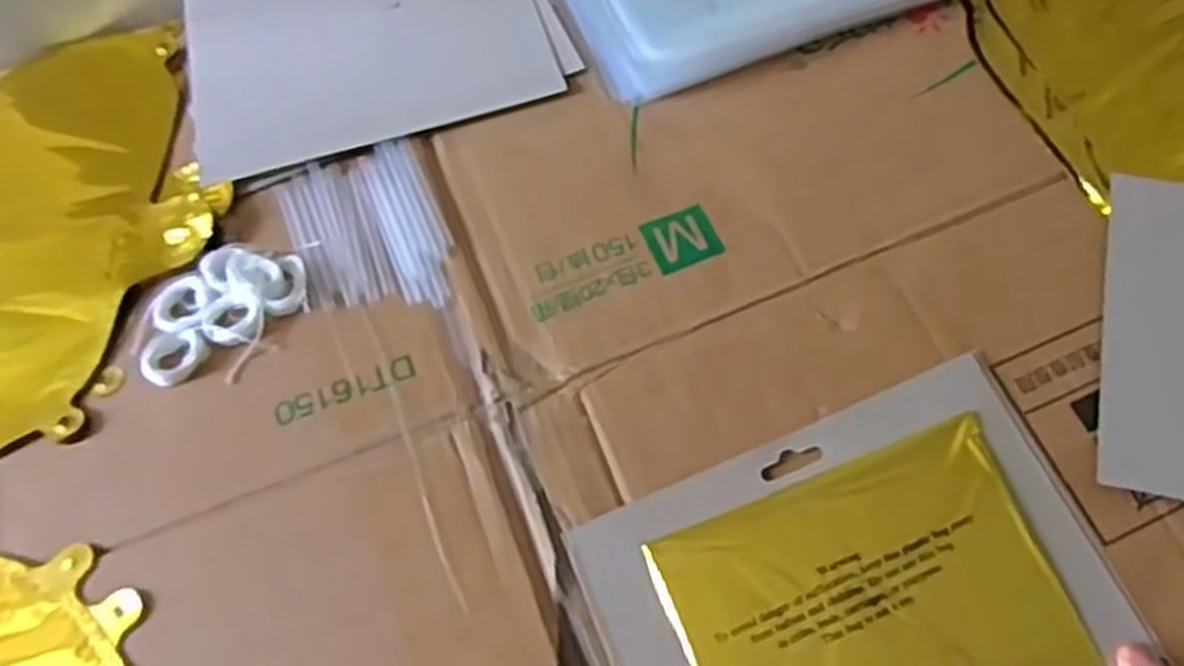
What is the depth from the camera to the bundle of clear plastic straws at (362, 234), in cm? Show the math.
Edges: (384, 144), (439, 309)
Real span parallel to the image plane ~ 8.6 cm
Apparent span = sqrt((439 - 384)**2 + (309 - 144)**2) = 174 px
Focal length ~ 1000 px
Depth = focal length * real span / apparent span = 1000 * 8.6 / 174 = 49.4 cm
